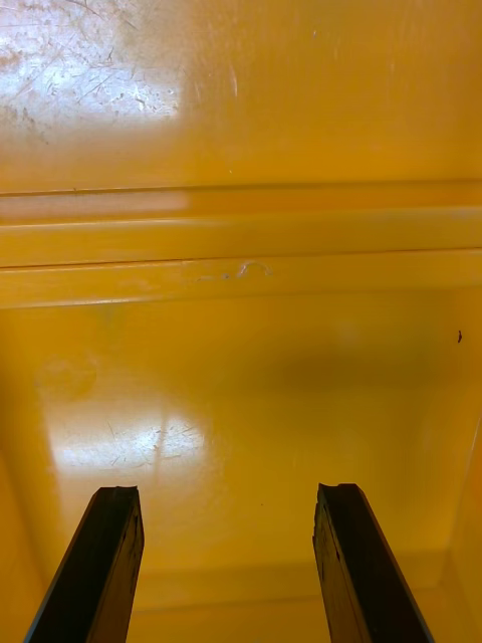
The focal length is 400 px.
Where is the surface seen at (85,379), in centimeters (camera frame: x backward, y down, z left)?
(-22.6, 3.9, 8.4)

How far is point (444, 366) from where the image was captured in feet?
0.771

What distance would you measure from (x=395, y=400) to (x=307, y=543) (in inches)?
5.05

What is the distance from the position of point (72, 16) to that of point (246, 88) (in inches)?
3.10

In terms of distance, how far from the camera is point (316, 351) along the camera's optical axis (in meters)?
0.227

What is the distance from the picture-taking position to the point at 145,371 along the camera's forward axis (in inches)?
8.91

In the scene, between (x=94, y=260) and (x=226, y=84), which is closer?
(x=94, y=260)

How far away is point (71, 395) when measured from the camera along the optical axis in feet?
0.753

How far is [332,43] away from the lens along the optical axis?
17.3 centimetres

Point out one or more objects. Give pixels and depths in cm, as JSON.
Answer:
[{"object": "yellow bin", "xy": [242, 122], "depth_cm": 18.3}]

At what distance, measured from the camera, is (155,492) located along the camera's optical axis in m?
0.259

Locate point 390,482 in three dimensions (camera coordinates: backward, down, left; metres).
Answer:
(-0.267, 0.116, -0.108)

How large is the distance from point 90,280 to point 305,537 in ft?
0.801

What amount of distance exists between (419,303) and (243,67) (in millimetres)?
151

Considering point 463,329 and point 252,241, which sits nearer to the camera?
point 252,241

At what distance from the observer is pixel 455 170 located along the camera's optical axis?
195 millimetres

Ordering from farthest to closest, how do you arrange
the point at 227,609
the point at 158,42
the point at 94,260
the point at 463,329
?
the point at 227,609
the point at 463,329
the point at 158,42
the point at 94,260

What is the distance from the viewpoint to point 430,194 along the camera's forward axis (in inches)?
6.79
